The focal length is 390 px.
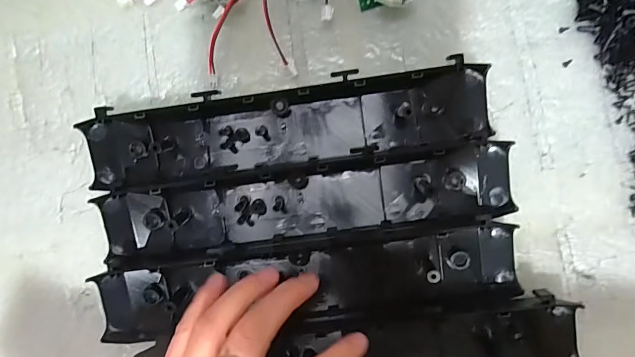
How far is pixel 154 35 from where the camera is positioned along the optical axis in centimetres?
28.8

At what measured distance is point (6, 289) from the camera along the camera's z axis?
0.928ft

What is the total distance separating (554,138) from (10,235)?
1.299ft

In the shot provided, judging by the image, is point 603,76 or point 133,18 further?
point 133,18

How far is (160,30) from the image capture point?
11.35 inches

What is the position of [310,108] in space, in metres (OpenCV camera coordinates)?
(-0.005, -0.049, 0.272)

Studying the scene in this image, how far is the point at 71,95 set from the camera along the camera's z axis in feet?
0.946

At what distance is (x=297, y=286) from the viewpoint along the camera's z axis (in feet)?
0.687

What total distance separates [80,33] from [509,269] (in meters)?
0.346

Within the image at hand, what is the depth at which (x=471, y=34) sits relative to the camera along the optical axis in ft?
0.890

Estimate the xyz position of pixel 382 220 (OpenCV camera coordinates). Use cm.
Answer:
(4.4, 2.8, 26.1)

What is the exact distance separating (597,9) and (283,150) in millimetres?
232

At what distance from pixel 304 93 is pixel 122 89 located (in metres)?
0.141

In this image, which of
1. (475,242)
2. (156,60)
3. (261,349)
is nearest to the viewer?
(261,349)

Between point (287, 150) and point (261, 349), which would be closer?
point (261, 349)

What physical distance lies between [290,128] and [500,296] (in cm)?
17.8

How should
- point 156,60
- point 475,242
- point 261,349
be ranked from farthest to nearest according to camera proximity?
point 156,60 → point 475,242 → point 261,349

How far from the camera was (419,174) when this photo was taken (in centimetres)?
26.1

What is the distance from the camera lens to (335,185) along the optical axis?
0.268 metres

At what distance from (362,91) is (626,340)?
0.233 m

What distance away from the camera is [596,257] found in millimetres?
253

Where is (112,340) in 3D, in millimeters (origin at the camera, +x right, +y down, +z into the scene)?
(-140, 111, 266)

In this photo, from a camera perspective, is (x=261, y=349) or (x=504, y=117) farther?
(x=504, y=117)
